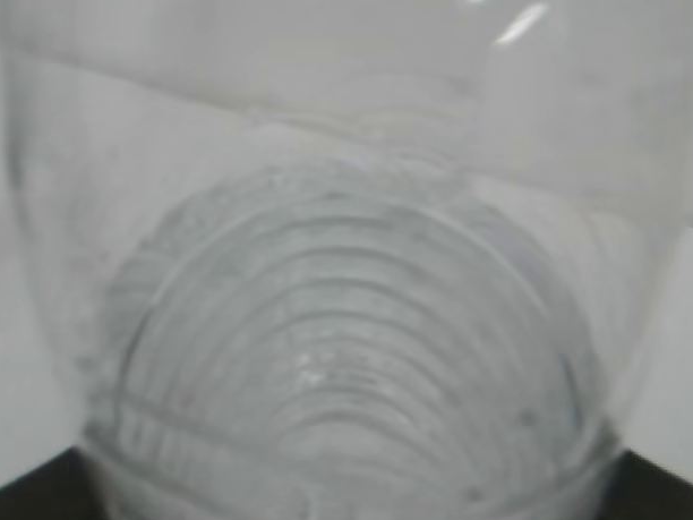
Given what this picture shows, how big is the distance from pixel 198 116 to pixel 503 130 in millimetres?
258

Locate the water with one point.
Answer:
[342,376]

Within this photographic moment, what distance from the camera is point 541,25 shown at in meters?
0.361

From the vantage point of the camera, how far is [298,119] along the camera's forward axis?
0.477 meters

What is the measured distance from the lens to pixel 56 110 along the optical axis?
47.8 cm

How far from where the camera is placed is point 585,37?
35.6 cm

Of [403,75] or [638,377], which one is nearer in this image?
[638,377]

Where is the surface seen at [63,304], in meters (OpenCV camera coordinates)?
(-0.161, 0.025, 0.319)

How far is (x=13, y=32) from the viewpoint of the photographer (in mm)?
541

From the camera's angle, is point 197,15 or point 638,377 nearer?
point 638,377

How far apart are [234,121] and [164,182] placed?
0.101 meters

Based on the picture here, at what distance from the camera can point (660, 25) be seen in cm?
33.6

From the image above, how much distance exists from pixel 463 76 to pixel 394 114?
0.211 feet

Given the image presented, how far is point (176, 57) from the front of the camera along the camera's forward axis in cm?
48.9

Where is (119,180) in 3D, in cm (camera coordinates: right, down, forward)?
(-16.7, -5.8, 40.9)

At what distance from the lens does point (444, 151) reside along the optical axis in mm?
447

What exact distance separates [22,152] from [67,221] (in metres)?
0.103
